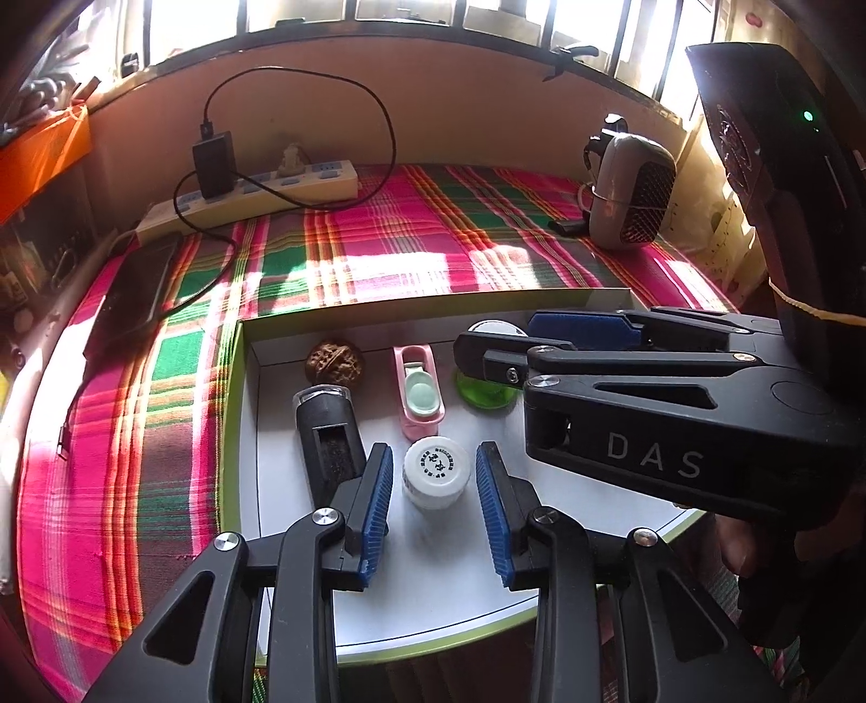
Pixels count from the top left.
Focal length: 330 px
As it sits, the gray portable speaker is 0.123 m tall.
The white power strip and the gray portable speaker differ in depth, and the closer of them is the gray portable speaker.
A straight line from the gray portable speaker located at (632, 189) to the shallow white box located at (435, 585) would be 0.346 m long.
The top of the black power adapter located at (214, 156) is 0.091 m above the tabletop.
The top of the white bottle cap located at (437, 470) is 0.021 m above the tabletop.
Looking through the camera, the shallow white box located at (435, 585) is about 0.112 m away.
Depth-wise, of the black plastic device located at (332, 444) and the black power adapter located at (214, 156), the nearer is the black plastic device.
